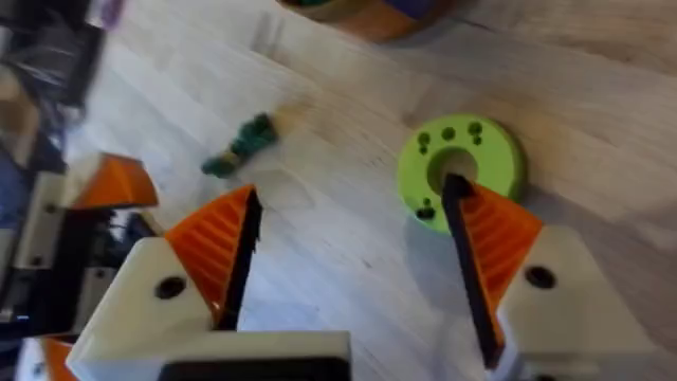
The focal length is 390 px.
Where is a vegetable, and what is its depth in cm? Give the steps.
Location: (242, 145)
Endpoints: (205, 173), (272, 124)
Size in pixels = √((272 − 205)² + (173 − 124)²) = 83 px
Physical size ≈ 9.9 cm
Depth = focal length × physical size ÷ size in pixels = 390 × 9.9 ÷ 83 = 46.5 cm
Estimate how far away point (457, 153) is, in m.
0.294
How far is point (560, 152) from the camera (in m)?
0.266
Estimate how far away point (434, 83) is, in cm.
32.7
